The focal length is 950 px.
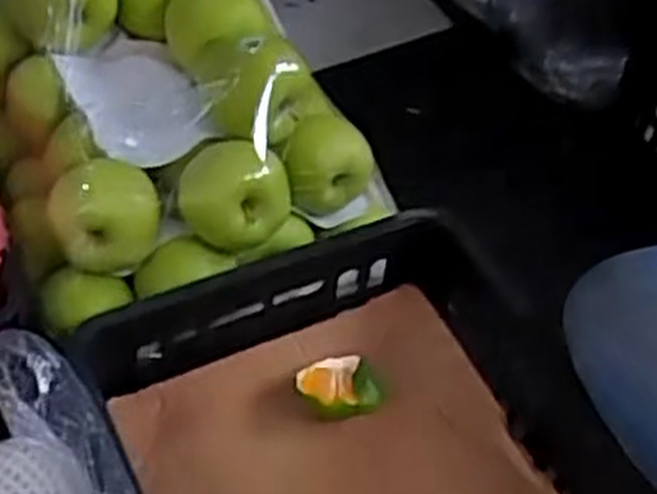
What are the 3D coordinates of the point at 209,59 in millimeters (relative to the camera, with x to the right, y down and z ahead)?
(-103, -162, 825)

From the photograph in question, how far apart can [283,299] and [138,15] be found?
323 mm

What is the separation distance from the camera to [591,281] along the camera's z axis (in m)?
0.677

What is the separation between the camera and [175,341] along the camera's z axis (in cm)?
78.5

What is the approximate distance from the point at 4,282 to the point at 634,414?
0.465 metres

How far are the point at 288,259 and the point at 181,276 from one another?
0.093 metres

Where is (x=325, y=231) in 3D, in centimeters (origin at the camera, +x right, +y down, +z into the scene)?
(-0.2, -1.4, 86.5)

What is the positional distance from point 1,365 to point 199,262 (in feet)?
0.682

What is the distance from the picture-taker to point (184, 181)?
778mm

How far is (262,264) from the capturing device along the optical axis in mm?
761

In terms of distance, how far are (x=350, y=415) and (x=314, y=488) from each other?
64 millimetres

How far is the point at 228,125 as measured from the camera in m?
0.811

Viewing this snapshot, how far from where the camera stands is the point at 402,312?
81.1 cm

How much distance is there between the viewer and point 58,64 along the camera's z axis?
0.850 meters

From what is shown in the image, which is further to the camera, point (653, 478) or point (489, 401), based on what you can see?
point (489, 401)

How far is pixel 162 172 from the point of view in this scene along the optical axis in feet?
2.604

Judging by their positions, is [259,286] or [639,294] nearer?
[639,294]

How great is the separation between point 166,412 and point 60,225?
170 mm

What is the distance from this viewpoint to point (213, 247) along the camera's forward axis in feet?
2.571

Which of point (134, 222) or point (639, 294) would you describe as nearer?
point (639, 294)

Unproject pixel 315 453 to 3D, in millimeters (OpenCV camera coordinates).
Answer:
(-10, 159, 729)
